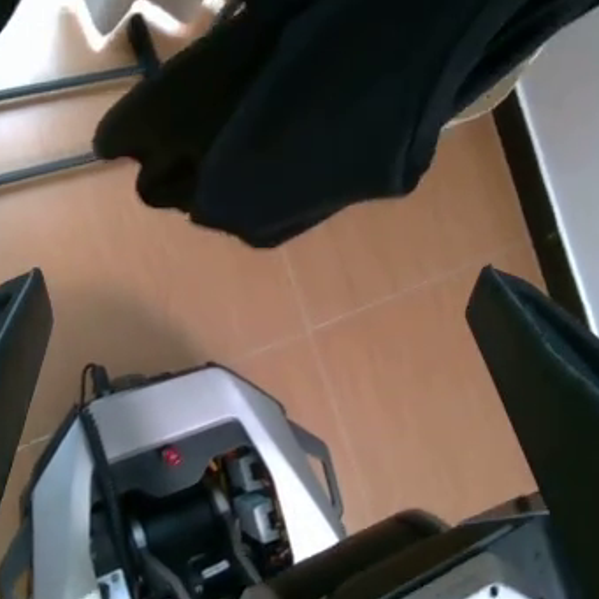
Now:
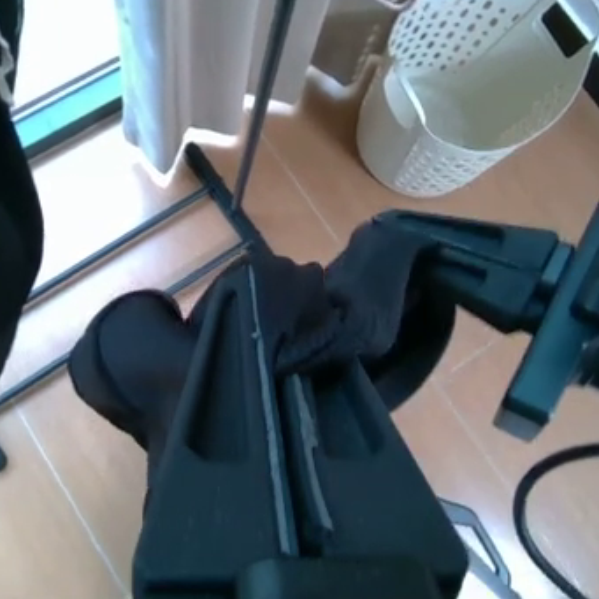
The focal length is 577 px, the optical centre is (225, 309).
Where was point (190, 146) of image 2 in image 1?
[136, 18]
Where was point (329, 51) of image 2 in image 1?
out of view
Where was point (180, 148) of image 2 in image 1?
[124, 14]
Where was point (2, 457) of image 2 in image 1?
out of view
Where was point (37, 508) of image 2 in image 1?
out of view
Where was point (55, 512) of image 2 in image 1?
out of view
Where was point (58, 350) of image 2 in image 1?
out of view
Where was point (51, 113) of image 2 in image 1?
out of view
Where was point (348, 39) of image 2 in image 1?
out of view
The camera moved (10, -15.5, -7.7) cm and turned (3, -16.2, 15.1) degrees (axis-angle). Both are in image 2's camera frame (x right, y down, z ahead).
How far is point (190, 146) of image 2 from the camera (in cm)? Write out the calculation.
In image 1: (136, 18)
Lens distortion: small
Without the rotation = (136, 18) rotated by (-3, 16.2, -15.1) degrees = (233, 71)
Shift in y = 71 − 146 = -75 px
Pixels from centre = 71 − 309 = -238 px
Depth = (focal length × move down − pixels from centre × move ahead) / shift = (577 × (-15.5) − (-238) × (-7.7)) / (-75) = (-8943.5 − 1832.6) / (-75) = -10776.1 / (-75) = 143.7 cm
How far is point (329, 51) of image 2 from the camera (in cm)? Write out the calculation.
In image 1: out of view, so can't triangulate
Estimated depth ≈ 135.8 cm
